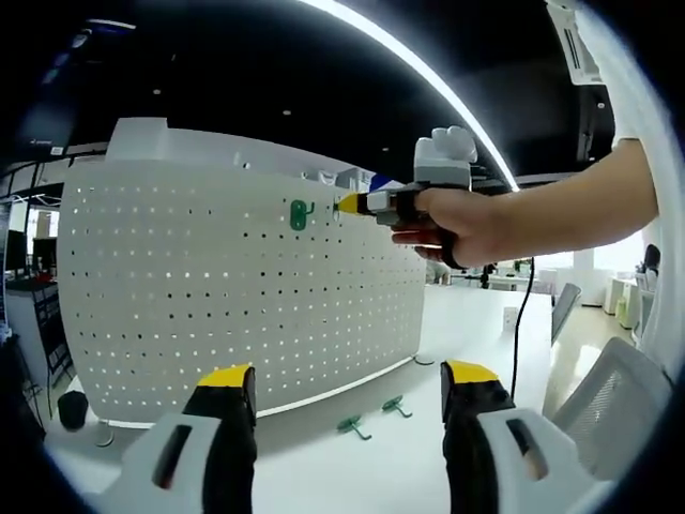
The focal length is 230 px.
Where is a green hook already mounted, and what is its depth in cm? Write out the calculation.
Location: (298, 208)
Opposite edges: (302, 200), (302, 229)
Size in the image = 229 - 200 = 29 px
Real size ≈ 4.3 cm
Depth = focal length * real size / size in the image = 230 * 4.3 / 29 = 34.1 cm
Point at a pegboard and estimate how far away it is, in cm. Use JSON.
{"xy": [188, 277], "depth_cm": 22.8}
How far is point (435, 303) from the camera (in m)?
1.211
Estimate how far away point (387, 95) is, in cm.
203.7
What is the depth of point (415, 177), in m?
0.232
